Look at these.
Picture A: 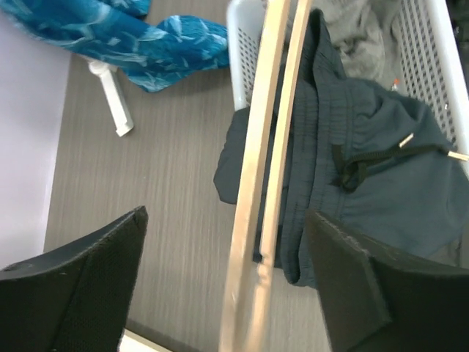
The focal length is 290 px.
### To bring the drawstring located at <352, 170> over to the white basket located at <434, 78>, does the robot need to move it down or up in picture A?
up

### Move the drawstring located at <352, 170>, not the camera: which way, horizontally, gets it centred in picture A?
left

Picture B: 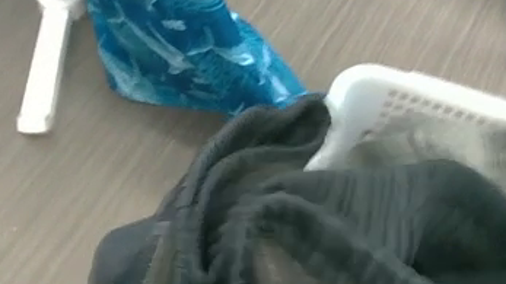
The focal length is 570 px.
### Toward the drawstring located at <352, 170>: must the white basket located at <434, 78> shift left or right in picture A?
left

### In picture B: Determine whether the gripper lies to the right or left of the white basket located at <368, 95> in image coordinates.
left

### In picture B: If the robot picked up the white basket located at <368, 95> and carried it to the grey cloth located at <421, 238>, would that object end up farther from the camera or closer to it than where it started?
closer

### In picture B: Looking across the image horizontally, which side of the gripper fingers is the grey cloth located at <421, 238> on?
right

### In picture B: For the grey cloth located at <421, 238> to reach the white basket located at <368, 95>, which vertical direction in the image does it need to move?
up

